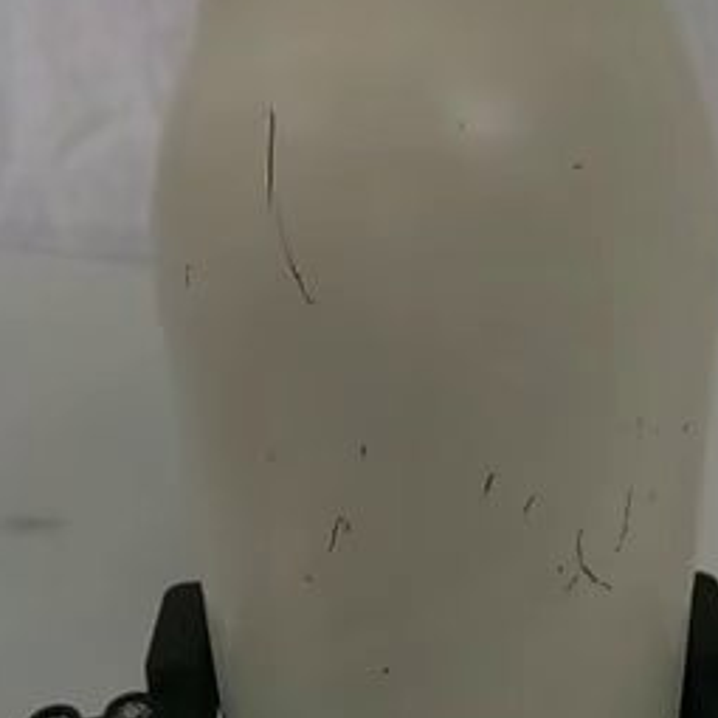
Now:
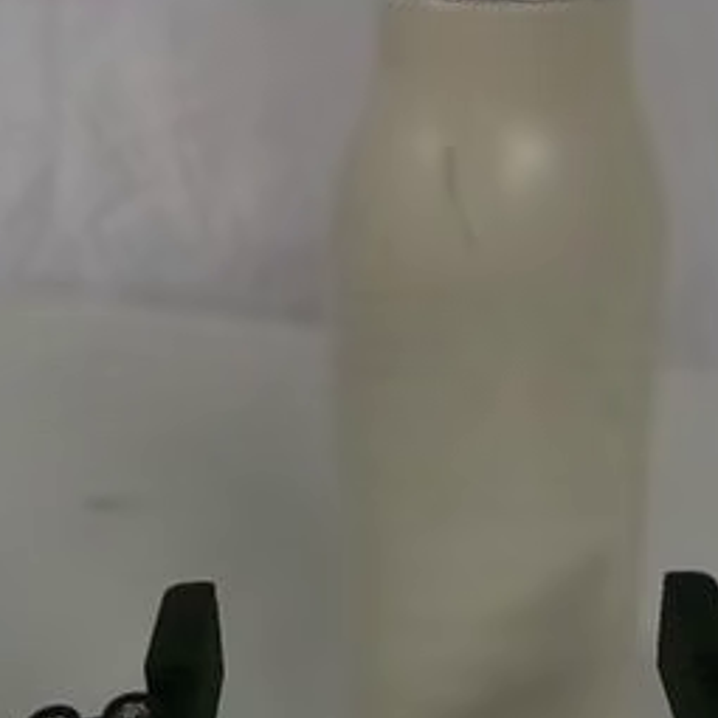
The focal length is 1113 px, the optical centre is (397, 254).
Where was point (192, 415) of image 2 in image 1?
[141, 404]
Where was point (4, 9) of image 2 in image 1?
out of view
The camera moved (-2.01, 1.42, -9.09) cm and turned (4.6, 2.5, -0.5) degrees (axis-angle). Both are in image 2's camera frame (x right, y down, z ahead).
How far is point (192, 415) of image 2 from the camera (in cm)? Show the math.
Match in image 1: (141, 404)
Lens distortion: small
With the camera's turn undone = (141, 404) rotated by (-4.6, -2.5, 0.5) degrees = (84, 496)
Shift in x = 84 - 192 = -108 px
Pixels from centre = 84 - 397 = -313 px
Depth = (focal length × move right - pixels from centre × move ahead) / shift = (1113 × (-2.01) - (-313) × (-9.09)) / (-108) = (-2237.13 - 2845.17) / (-108) = -5082.3 / (-108) = 47.1 cm
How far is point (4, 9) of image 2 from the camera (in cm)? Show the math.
Match in image 1: out of view, so can't triangulate
Estimated depth ≈ 59.7 cm
